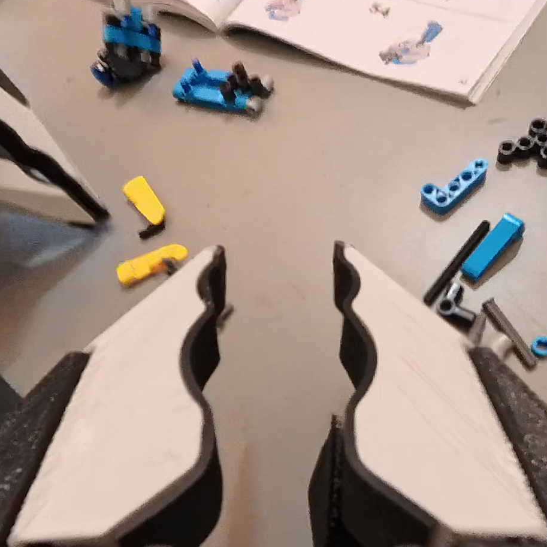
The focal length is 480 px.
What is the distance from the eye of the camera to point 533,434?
73 millimetres

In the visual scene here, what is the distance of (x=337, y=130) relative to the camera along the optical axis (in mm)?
272

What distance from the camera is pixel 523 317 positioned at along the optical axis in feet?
0.645

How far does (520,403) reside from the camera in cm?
7.9

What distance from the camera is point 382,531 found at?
0.069 metres

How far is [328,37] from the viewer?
0.297 metres

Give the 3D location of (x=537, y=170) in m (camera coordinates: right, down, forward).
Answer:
(0.124, -0.047, 0.224)

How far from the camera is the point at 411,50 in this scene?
0.278 m

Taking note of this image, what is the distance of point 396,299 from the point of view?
10.6 centimetres

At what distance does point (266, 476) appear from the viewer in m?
0.200
